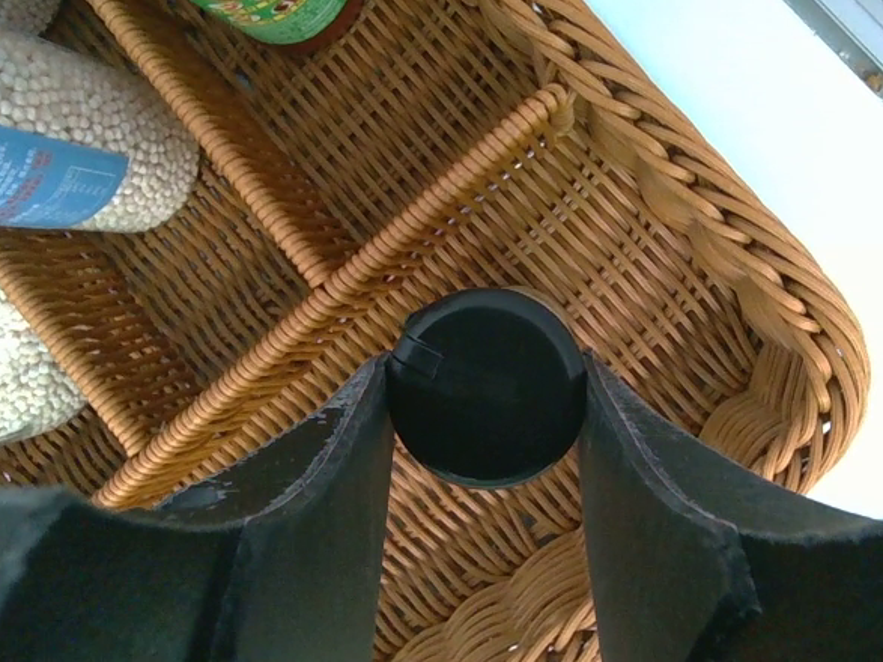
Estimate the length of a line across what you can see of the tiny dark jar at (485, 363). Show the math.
Real span ≈ 4.0 cm
Endpoints: (485, 289), (485, 488)
Span in pixels = 488 - 289 = 199 px
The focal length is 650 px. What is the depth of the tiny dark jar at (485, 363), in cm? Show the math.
Depth = focal length · real span / span in pixels = 650 · 4.0 / 199 = 13.1 cm
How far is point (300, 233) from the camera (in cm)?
19.3
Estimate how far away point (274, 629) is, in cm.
6.2
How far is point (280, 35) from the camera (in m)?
0.215
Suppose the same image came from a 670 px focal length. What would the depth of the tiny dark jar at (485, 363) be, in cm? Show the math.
Depth = focal length · real span / span in pixels = 670 · 4.0 / 199 = 13.5 cm
